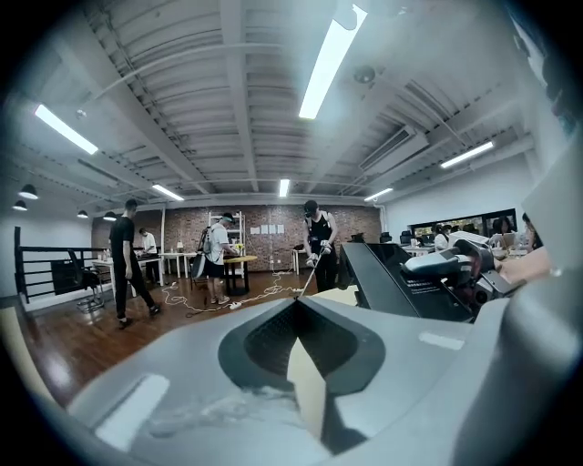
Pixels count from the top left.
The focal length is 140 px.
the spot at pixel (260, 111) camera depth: 1.64 metres.
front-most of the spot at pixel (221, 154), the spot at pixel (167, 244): The spot at pixel (221, 154).
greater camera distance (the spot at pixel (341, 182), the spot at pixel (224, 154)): The spot at pixel (341, 182).
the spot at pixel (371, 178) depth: 3.58 metres.
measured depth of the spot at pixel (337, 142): 2.30 metres.
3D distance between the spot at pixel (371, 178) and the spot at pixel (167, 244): 7.04 metres.
